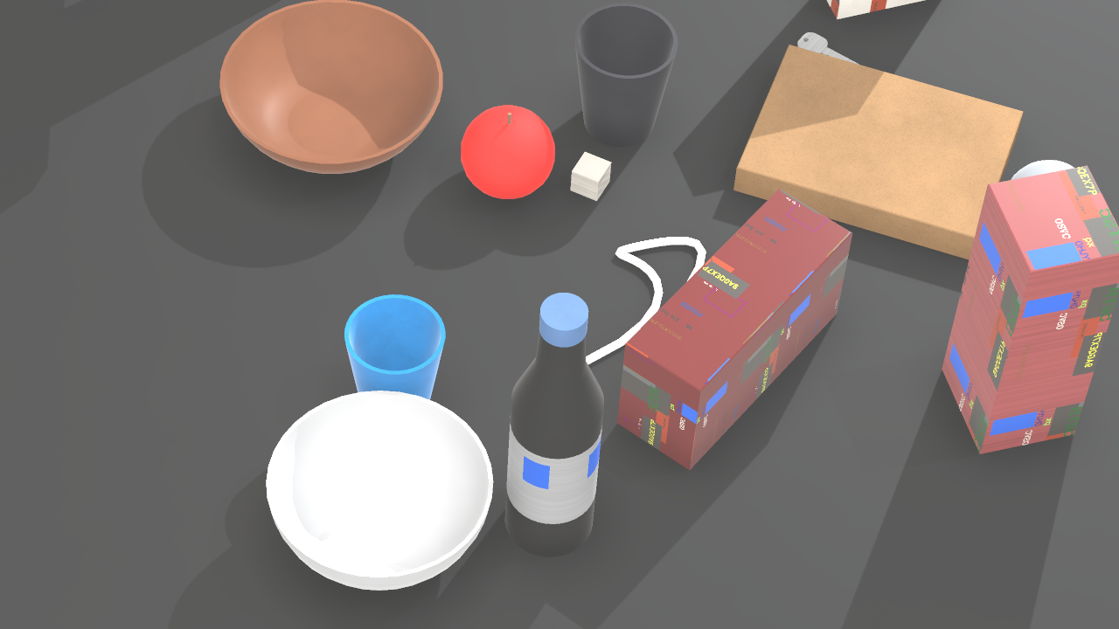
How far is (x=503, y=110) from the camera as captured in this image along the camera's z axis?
2.11m

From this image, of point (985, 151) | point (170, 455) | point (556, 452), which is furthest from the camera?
point (985, 151)

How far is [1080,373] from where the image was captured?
6.465 feet

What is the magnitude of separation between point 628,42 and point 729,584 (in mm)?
454

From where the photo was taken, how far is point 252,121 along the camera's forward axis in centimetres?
215.4

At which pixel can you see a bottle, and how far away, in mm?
(554, 436), 1840 mm

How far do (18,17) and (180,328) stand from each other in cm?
33.4

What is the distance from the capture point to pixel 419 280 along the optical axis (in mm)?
2091

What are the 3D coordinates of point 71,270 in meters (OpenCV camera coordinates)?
(-0.352, -0.032, 2.083)

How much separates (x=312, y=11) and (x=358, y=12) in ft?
0.12

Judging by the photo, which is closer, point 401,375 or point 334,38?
point 401,375

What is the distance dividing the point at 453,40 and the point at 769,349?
15.98 inches

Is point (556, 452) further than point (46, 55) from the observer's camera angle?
No

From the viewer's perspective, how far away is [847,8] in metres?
2.26

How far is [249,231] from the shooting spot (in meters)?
2.11

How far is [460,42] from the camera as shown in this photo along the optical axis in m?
2.24

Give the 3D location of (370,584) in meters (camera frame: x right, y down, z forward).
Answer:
(-0.123, 0.175, 1.873)

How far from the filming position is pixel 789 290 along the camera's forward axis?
198.2cm

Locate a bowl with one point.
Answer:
[379,488]
